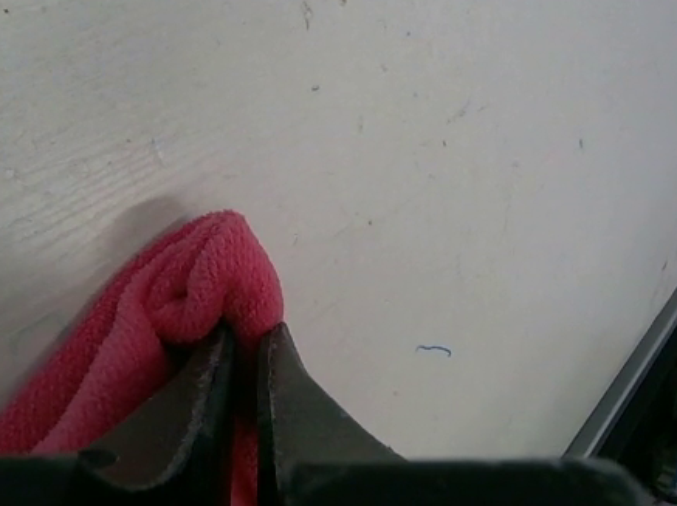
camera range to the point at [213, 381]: 0.101 metres
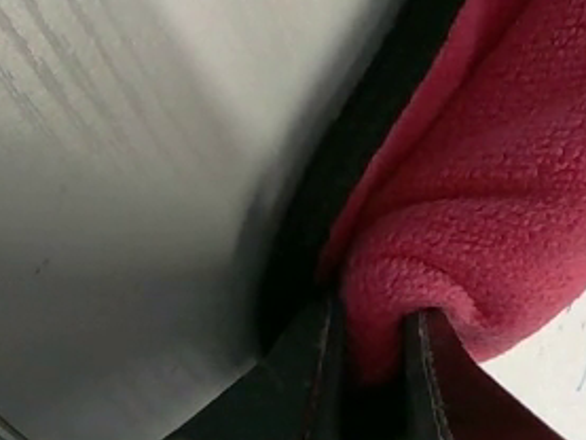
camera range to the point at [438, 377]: 0.102 metres
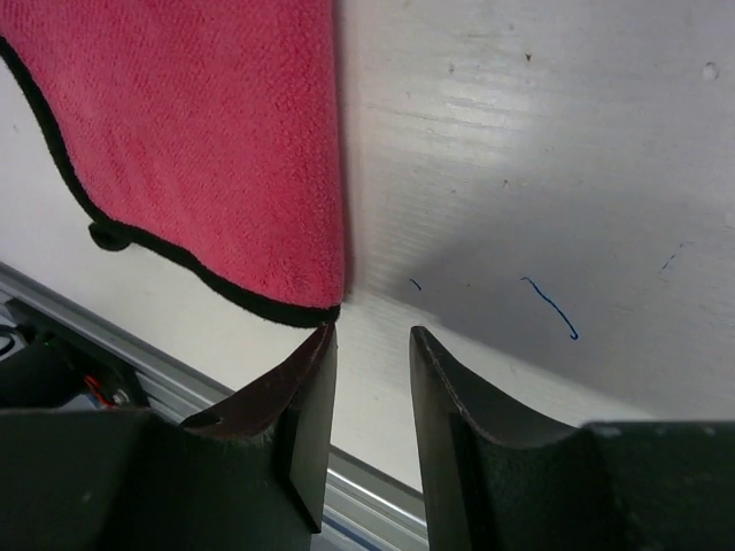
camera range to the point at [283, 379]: 0.098 metres
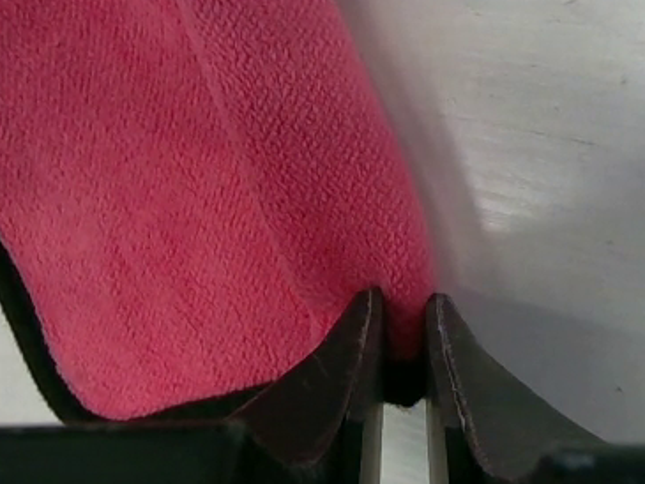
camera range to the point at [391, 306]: 0.148 metres
